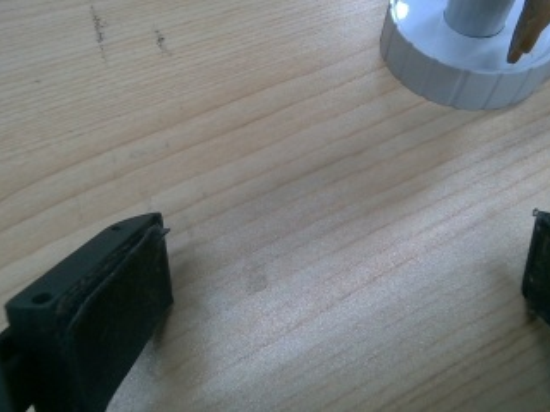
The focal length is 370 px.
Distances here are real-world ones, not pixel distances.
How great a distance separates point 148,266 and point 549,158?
0.116 m

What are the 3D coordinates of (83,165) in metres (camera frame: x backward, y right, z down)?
(-0.119, -0.058, -0.012)

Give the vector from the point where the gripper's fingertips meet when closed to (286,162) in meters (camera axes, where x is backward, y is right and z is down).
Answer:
(-0.002, -0.016, -0.021)

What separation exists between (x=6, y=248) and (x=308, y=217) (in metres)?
0.084

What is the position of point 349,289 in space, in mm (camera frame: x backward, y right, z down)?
(-95, 19, 21)

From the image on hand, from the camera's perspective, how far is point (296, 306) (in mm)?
94

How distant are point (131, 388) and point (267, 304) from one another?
3.6 cm

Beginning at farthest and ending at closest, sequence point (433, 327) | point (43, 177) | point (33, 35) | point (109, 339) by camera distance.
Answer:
point (33, 35) > point (43, 177) > point (433, 327) > point (109, 339)

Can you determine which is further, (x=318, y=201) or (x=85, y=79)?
(x=85, y=79)

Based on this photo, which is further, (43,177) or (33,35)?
(33,35)

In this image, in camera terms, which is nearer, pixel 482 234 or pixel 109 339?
pixel 109 339

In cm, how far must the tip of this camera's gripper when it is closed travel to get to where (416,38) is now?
6.6

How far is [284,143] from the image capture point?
0.117 m

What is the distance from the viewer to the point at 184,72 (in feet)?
0.440

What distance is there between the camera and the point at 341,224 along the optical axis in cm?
10.3

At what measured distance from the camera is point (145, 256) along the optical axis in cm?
7.8

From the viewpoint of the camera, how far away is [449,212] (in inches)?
4.01

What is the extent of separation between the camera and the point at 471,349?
85 millimetres

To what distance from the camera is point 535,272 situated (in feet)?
0.251

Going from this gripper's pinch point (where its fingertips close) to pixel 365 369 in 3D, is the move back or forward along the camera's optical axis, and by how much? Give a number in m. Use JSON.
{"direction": "back", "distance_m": 0.026}

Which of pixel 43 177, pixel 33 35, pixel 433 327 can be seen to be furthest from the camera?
pixel 33 35

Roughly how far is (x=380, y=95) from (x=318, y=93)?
0.068 feet

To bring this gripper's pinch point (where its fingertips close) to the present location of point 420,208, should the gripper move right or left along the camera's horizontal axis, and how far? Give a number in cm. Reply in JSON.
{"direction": "right", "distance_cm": 2.2}

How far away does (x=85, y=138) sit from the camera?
0.124m

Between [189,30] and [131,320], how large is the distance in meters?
0.113

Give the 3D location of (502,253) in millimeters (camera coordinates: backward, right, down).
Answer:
(-95, 61, 13)

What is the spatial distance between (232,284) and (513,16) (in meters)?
0.124
